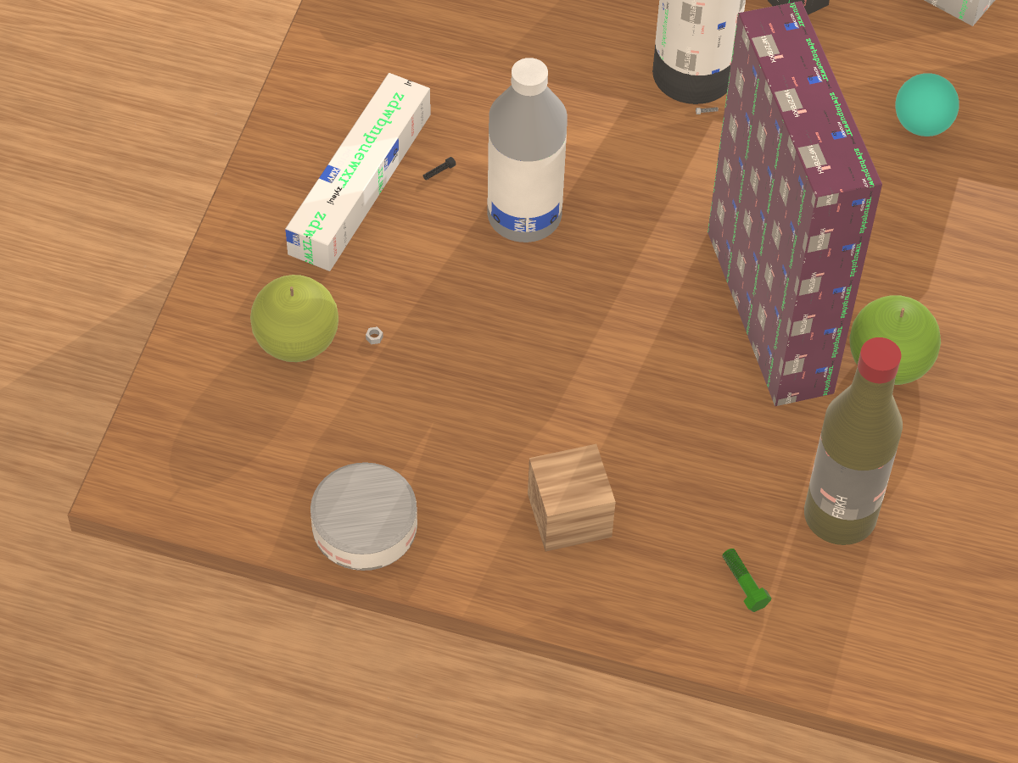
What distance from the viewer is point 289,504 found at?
2.00 meters

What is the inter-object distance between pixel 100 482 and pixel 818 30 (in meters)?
0.80

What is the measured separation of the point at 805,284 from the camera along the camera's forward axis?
6.302ft

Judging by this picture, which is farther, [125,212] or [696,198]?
[125,212]

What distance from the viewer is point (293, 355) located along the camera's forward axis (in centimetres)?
204.6

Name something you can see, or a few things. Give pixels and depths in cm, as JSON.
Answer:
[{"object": "bottle", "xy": [526, 156], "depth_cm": 205.6}, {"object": "bolt", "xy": [746, 581], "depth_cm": 195.4}]

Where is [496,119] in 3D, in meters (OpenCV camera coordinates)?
(-0.010, -0.219, 2.051)

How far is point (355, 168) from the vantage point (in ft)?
7.05

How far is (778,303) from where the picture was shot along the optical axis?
1987 mm

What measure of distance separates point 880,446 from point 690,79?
487 millimetres

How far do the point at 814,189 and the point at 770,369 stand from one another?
259 millimetres

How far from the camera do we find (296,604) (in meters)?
2.81

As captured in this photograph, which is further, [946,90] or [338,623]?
[338,623]

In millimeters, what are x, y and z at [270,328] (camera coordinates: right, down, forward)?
(-198, -44, 2034)

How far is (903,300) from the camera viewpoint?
204.7 centimetres

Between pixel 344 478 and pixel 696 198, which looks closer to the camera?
pixel 344 478

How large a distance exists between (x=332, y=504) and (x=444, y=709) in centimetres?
82.9

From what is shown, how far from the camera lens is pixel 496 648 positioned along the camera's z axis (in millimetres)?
2788
